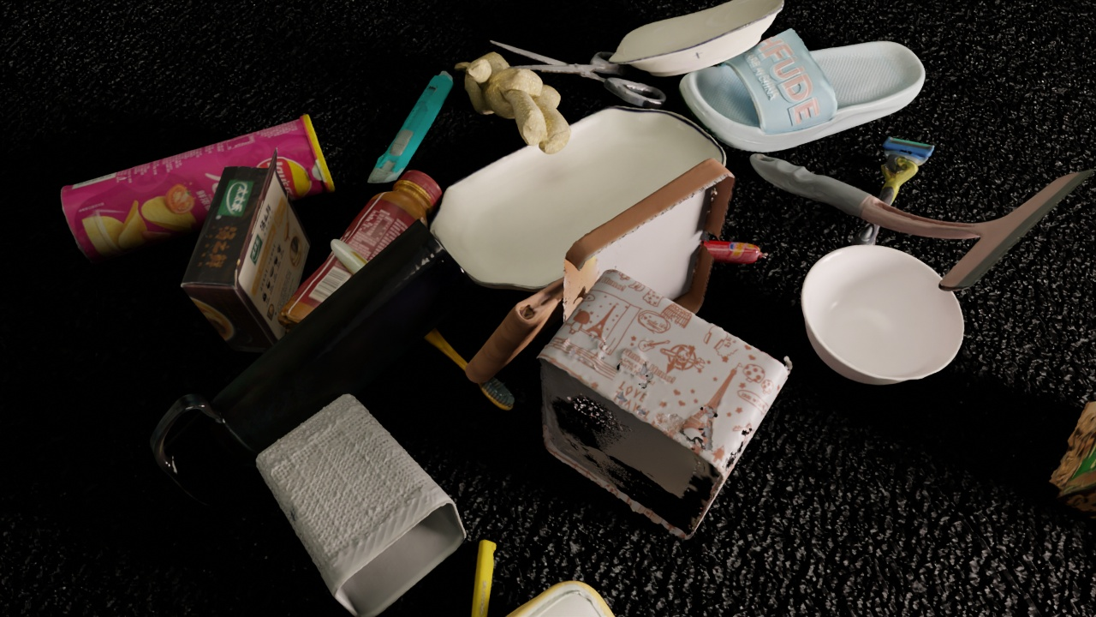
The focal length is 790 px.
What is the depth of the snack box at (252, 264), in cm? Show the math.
Opposite edges: (277, 154), (220, 337)
Actual span across the view: about 14.9 cm
Span in the image = sqrt((277 - 220)^2 + (337 - 154)^2) = 192 px
Depth = focal length * actual span / span in the image = 790 * 14.9 / 192 = 61.3 cm
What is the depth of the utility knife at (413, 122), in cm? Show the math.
Opposite edges: (450, 75), (378, 183)
Actual span across the view: about 12.6 cm
Span in the image = sqrt((450 - 378)^2 + (183 - 75)^2) = 130 px
Depth = focal length * actual span / span in the image = 790 * 12.6 / 130 = 76.6 cm
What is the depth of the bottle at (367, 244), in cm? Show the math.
Opposite edges: (278, 318), (438, 185)
Actual span across the view: about 17.3 cm
Span in the image = sqrt((438 - 278)^2 + (318 - 185)^2) = 208 px
Depth = focal length * actual span / span in the image = 790 * 17.3 / 208 = 65.7 cm
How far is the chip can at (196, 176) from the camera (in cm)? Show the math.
Opposite edges: (69, 226), (322, 152)
Actual span across the view: about 22.9 cm
Span in the image = sqrt((322 - 69)^2 + (226 - 152)^2) = 264 px
Depth = focal length * actual span / span in the image = 790 * 22.9 / 264 = 68.5 cm
